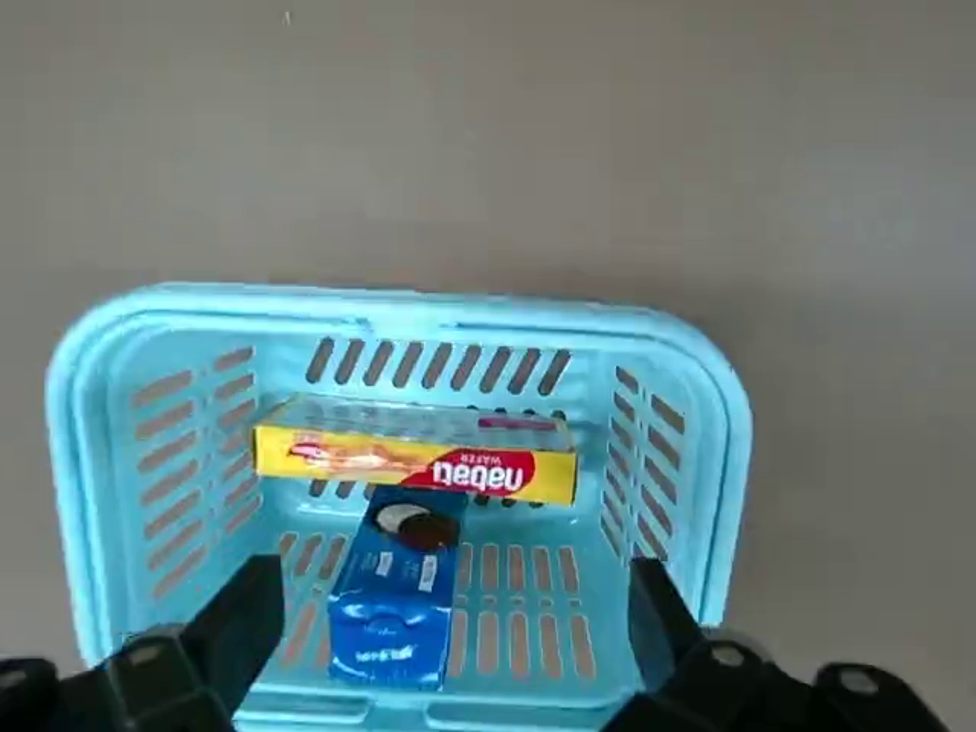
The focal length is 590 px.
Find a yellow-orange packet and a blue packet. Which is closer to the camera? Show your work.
Yellow-orange packet: at (415, 453), depth ≈ 35.6 cm
Blue packet: at (389, 595), depth ≈ 29.8 cm
Comparison: 29.8 < 35.6
Closer: blue packet
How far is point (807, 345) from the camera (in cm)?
43.9
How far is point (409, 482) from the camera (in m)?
0.36
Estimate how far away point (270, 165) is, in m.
0.41
